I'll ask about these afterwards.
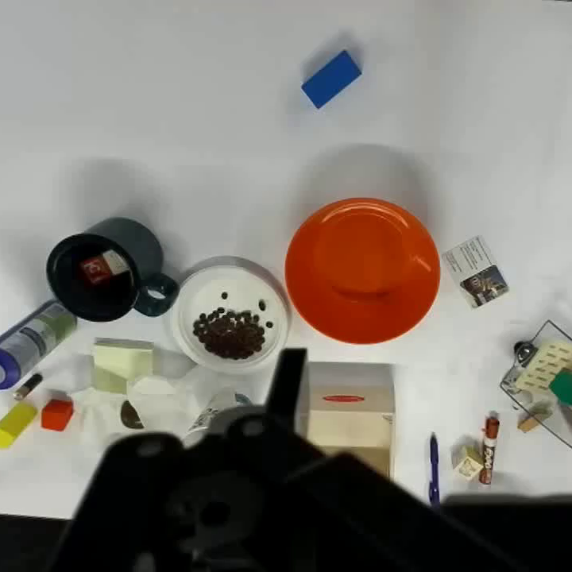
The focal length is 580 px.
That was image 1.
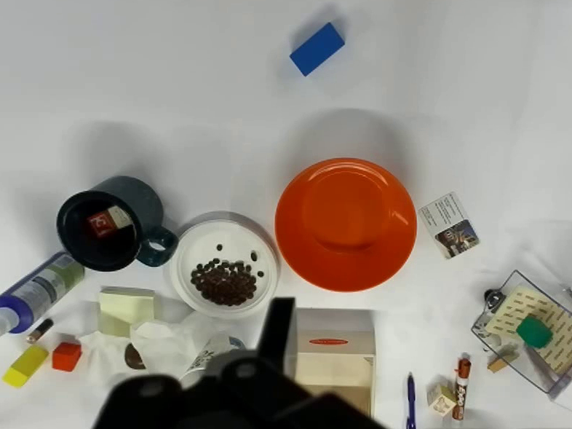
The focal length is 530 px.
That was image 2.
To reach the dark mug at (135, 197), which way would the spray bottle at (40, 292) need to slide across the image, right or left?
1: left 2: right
2: right
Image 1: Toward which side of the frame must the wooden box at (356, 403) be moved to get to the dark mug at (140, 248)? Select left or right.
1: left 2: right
1: left
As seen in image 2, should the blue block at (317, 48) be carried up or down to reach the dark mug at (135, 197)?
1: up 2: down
2: down
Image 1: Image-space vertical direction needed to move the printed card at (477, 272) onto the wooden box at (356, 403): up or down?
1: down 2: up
1: down
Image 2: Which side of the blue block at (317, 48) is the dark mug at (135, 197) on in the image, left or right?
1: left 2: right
1: left
